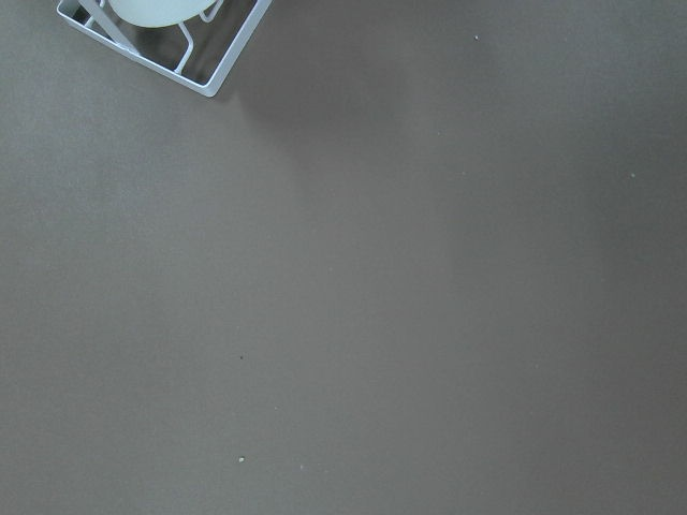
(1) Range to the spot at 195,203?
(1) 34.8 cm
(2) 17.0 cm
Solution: (1)
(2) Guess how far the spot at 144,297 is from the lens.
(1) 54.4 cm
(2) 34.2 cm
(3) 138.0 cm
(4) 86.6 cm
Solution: (2)
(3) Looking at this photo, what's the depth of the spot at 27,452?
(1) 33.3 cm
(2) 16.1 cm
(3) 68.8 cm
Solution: (1)
